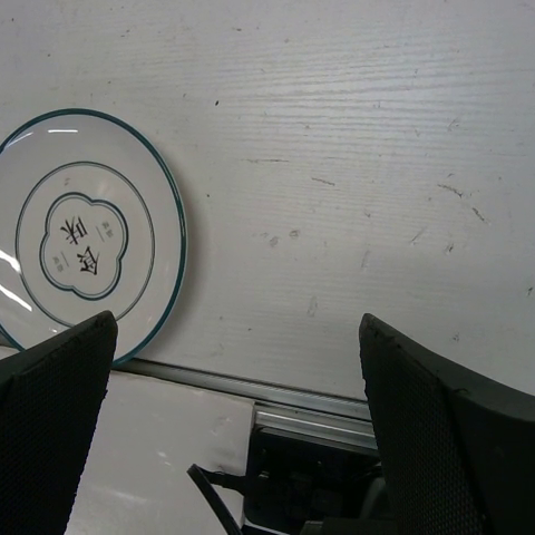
Input: nearest to the jaws — the metal strip located at x=233, y=385 or the glossy plate located at x=77, y=246? Use a full sentence.
Output: Relative to the fingertips, the closer of the metal strip located at x=233, y=385 and the glossy plate located at x=77, y=246 is the metal strip.
